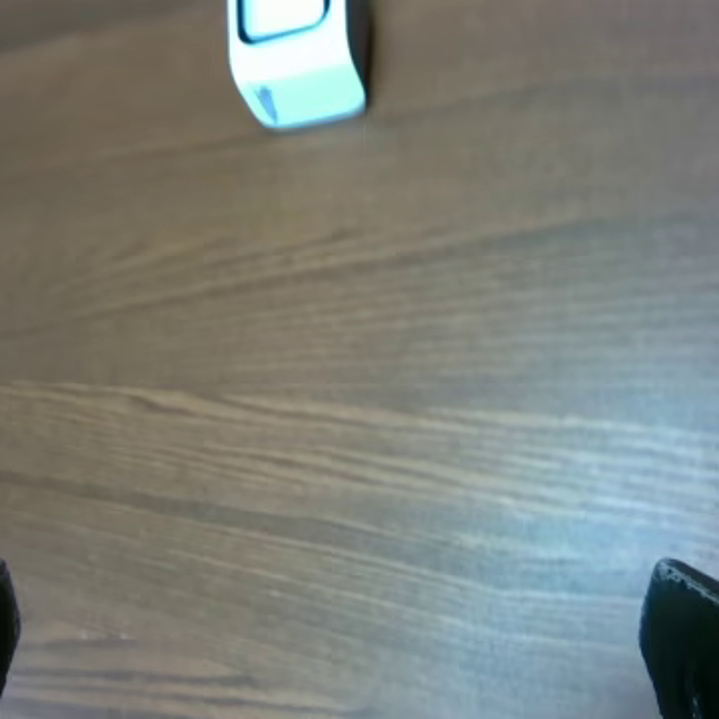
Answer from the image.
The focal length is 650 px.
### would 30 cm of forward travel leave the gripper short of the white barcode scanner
Yes

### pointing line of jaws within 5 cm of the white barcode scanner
No

